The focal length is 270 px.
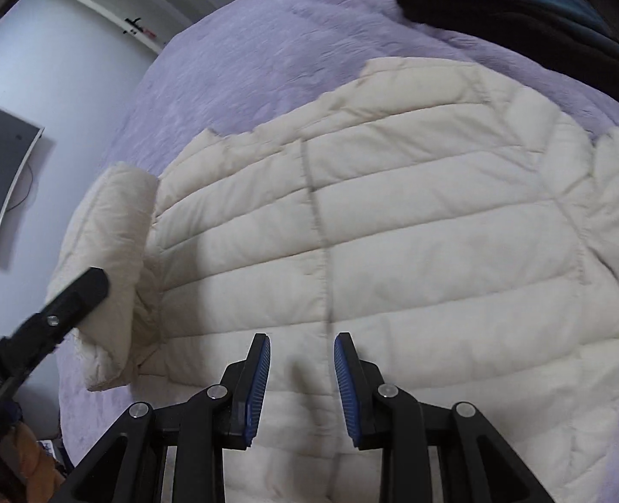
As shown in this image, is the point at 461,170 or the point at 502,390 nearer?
the point at 502,390

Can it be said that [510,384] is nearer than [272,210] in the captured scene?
Yes

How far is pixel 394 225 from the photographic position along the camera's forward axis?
0.127 meters

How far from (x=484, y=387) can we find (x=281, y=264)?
12.2 centimetres

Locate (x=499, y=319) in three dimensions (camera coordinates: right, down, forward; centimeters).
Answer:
(8.3, 2.7, 9.0)

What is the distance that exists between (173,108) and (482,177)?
1.679 ft

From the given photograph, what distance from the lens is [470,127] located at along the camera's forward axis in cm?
12.2

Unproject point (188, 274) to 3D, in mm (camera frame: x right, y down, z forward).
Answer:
(-90, 16, 184)

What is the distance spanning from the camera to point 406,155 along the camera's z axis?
0.442ft

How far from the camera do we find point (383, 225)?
12.9 cm

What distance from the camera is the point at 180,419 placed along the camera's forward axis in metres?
0.059

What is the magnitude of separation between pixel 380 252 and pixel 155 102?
2.192 feet

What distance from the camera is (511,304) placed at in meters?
0.090

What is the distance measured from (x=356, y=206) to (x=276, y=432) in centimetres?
12.9

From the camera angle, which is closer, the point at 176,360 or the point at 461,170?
the point at 461,170

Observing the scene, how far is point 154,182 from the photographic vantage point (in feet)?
0.586

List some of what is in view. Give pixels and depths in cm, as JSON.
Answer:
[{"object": "jacket", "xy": [393, 240], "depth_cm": 12.5}, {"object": "raised sleeve", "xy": [110, 262], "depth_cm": 13.0}]

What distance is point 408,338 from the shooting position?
4.20 inches
